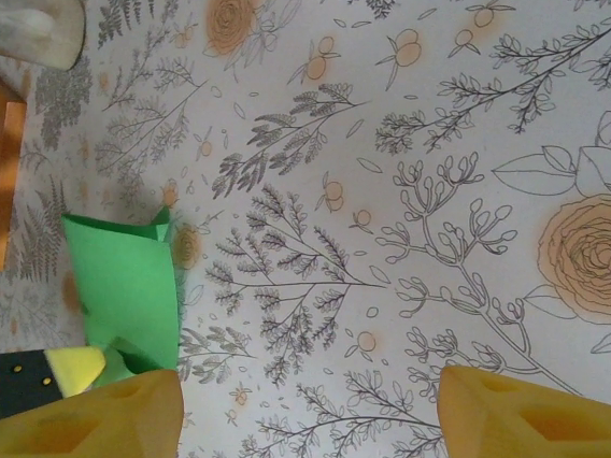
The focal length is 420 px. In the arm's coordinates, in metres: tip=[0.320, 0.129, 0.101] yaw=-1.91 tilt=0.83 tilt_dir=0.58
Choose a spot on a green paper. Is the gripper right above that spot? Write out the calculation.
Green paper: pixel (122, 261)
Where the gripper would land: (459, 324)
Offset right in the image ≈ -0.207 m
Offset up in the image ≈ 0.020 m
Image right, in the arm's axes = (cos(yaw), sin(yaw)) = (cos(-1.91), sin(-1.91)) = (-0.333, -0.943)
Image up, in the arm's axes = (-sin(yaw), cos(yaw)) = (0.943, -0.333)
Move = offset right * image right + offset up * image up = -0.207 * (-0.333, -0.943) + 0.020 * (0.943, -0.333) = (0.088, 0.189) m
Goal = tip + move = (0.320, 0.129) + (0.088, 0.189) = (0.408, 0.318) m
Distance to move = sqrt(0.088^2 + 0.189^2) = 0.208 m
Lined up (within 0.02 m)? 0.208 >= 0.02, so no
